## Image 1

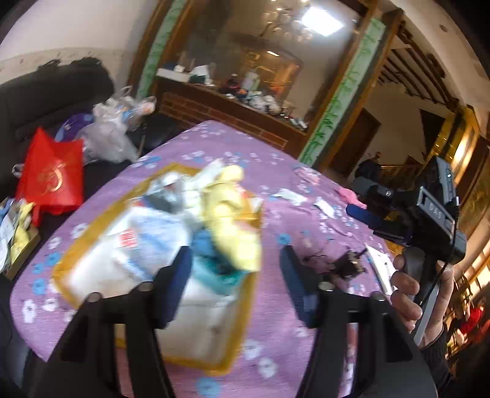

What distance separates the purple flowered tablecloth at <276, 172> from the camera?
60.9 cm

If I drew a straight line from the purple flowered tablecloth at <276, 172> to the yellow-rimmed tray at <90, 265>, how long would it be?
56.6 cm

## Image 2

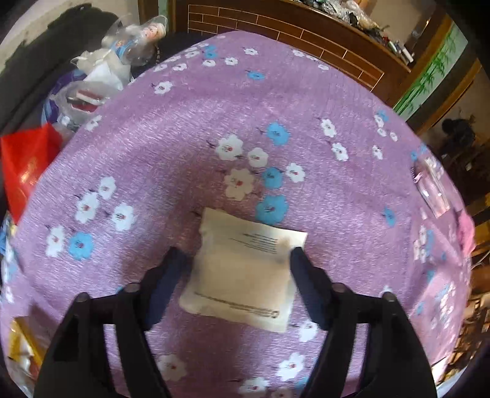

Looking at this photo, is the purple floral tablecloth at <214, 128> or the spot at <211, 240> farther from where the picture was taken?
The purple floral tablecloth at <214, 128>

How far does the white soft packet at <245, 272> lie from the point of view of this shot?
11.6 cm

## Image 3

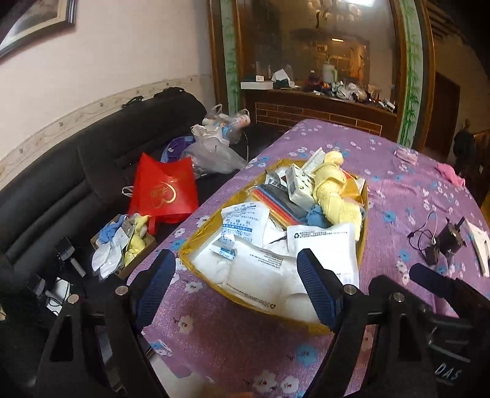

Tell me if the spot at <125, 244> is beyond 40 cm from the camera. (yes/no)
Yes

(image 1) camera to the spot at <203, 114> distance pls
120.4 cm

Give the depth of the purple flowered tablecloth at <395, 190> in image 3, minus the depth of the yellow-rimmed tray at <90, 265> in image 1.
17.0 cm

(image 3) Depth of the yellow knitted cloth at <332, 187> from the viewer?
22.2 cm

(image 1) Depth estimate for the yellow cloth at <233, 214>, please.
22.7 cm

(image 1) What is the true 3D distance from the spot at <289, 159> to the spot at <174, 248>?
69.0 cm

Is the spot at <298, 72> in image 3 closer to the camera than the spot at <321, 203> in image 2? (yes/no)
No

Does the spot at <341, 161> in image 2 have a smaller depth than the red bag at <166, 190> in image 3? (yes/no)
Yes

